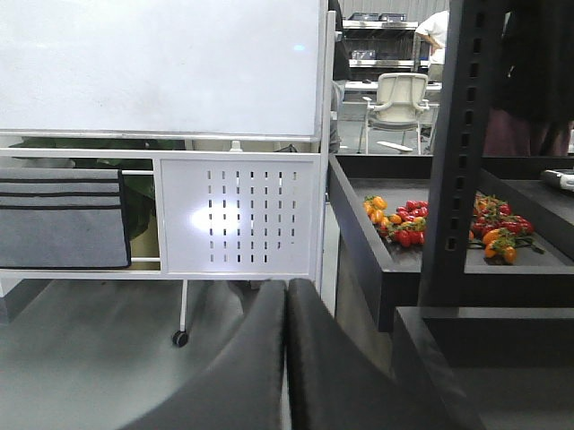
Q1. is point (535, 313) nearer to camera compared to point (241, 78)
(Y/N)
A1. Y.

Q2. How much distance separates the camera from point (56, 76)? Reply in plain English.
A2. 110.9 centimeters or so.

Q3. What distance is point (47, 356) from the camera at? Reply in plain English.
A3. 154.7 centimeters.

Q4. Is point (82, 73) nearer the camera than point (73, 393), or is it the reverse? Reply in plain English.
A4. I'd say point (82, 73).

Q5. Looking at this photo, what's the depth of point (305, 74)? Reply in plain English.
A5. That's 112.3 centimeters.

